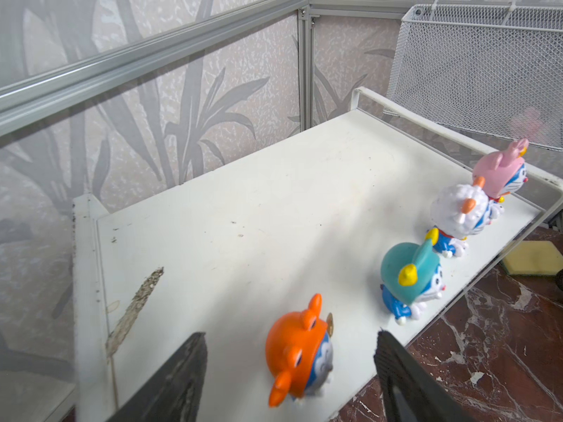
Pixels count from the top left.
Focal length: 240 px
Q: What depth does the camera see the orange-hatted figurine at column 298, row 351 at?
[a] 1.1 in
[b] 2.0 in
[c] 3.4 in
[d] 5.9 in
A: [c]
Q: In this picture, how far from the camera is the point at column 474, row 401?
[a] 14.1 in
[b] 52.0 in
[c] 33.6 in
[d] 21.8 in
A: [a]
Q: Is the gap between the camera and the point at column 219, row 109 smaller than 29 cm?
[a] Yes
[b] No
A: [b]
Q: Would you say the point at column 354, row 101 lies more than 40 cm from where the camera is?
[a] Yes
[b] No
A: [b]
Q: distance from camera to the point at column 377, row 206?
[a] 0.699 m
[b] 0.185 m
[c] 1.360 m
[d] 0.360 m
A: [b]
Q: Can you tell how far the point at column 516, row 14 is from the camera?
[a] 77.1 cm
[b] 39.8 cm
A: [b]
